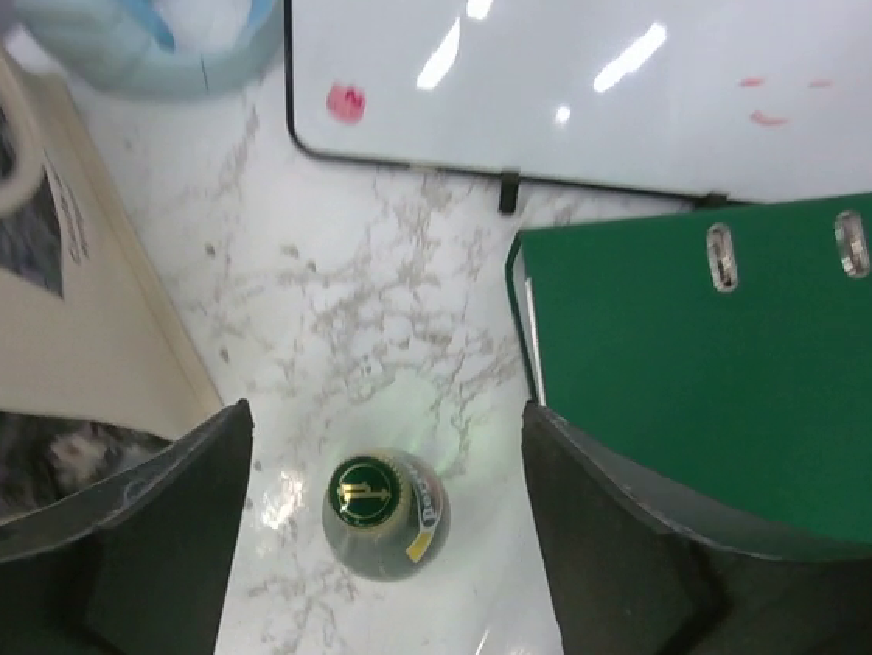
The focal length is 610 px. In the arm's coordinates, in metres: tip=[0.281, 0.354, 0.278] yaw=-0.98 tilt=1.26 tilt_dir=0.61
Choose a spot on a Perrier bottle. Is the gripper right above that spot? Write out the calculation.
Perrier bottle: pixel (387, 520)
Spot straight below the gripper: (400, 472)
Gap right in the picture ≈ -0.005 m
Gap up in the picture ≈ -0.016 m
Picture right, in the arm's axes = (cos(yaw), sin(yaw)) = (cos(-0.98), sin(-0.98)) = (0.557, -0.830)
Picture up, in the arm's axes = (-sin(yaw), cos(yaw)) = (0.830, 0.557)
Move = gap right × picture right + gap up × picture up = -0.005 × (0.557, -0.830) + (-0.016) × (0.830, 0.557) = (-0.016, -0.005) m
New position = tip + move = (0.281, 0.354) + (-0.016, -0.005) = (0.265, 0.349) m
Distance to move = √((-0.016)² + (-0.005)²) = 0.017 m
Lined up (within 0.02 m)? 0.017 < 0.02, so yes
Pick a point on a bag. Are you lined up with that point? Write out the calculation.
Bag: pixel (52, 372)
Spot straight below the gripper: (400, 472)
Gap right in the picture ≈ -0.177 m
Gap up in the picture ≈ 0.063 m
Picture right, in the arm's axes = (cos(yaw), sin(yaw)) = (cos(-0.98), sin(-0.98)) = (0.557, -0.830)
Picture up, in the arm's axes = (-sin(yaw), cos(yaw)) = (0.830, 0.557)
Move = gap right × picture right + gap up × picture up = -0.177 × (0.557, -0.830) + 0.063 × (0.830, 0.557) = (-0.046, 0.182) m
New position = tip + move = (0.281, 0.354) + (-0.046, 0.182) = (0.235, 0.536) m
Distance to move = √((-0.046)² + 0.182²) = 0.188 m
Lined up (within 0.02 m)? 0.188 ≥ 0.02, so no
